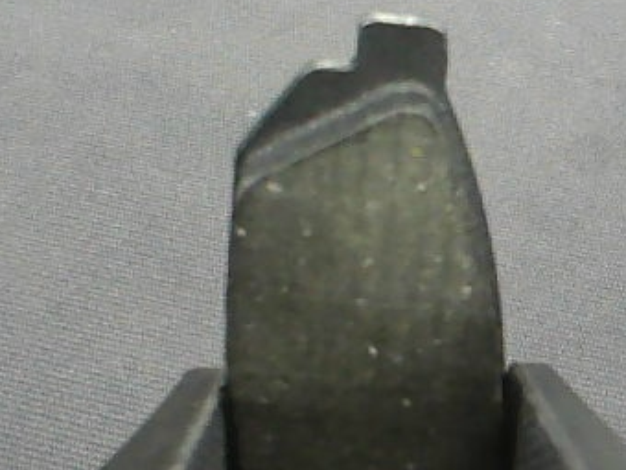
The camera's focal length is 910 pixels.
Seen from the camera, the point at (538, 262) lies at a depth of 360 mm.
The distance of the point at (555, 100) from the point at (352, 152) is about 332 mm.
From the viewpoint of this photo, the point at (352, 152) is 107 mm away.
